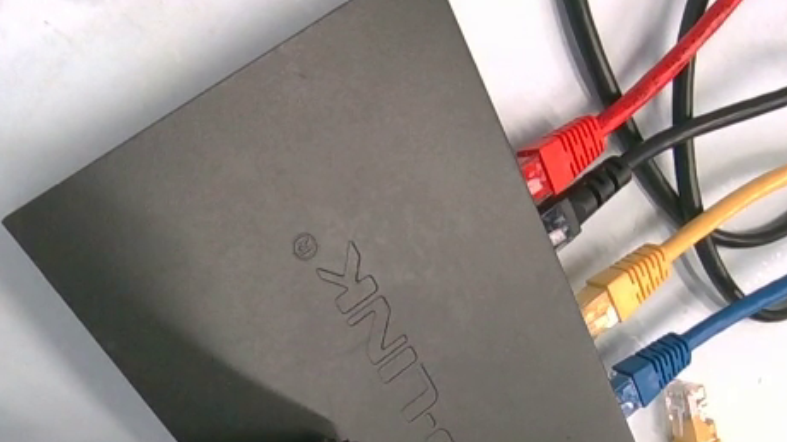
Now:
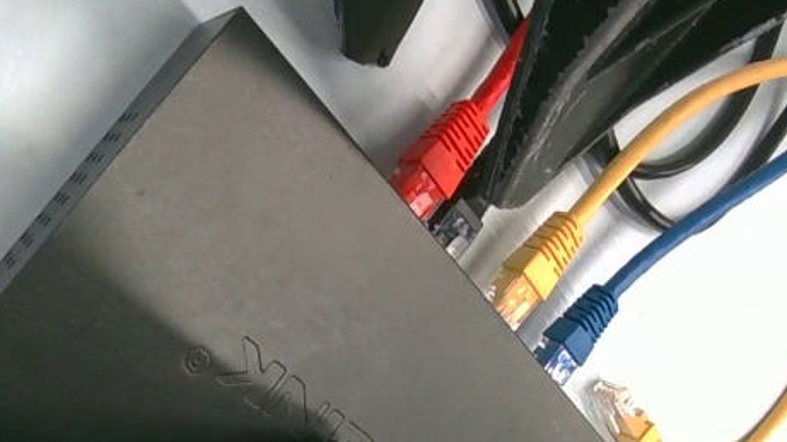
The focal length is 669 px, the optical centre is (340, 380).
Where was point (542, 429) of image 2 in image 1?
out of view
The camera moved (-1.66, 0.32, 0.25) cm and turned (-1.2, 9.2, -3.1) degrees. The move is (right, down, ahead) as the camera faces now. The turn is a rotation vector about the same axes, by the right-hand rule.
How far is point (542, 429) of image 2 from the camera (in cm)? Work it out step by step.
In image 1: out of view, so can't triangulate
Depth ≈ 19.2 cm
